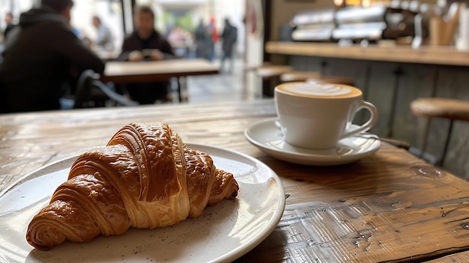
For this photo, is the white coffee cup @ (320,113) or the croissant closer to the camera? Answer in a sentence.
In the comparison between the white coffee cup @ (320,113) and the croissant, the closer to the camera is the croissant.
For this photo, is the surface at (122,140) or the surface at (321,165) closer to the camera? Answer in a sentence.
In the comparison between the surface at (122,140) and the surface at (321,165), the closer to the camera is the surface at (122,140).
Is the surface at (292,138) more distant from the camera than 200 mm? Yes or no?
yes
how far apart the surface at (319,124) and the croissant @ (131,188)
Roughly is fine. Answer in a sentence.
The vector from the surface at (319,124) to the croissant @ (131,188) has a length of 217 mm.
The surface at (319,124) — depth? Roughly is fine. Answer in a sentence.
In camera coordinates, the surface at (319,124) has a depth of 450 mm.
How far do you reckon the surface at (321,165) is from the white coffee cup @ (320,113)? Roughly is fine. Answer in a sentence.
The surface at (321,165) and the white coffee cup @ (320,113) sit about 55 mm from each other.
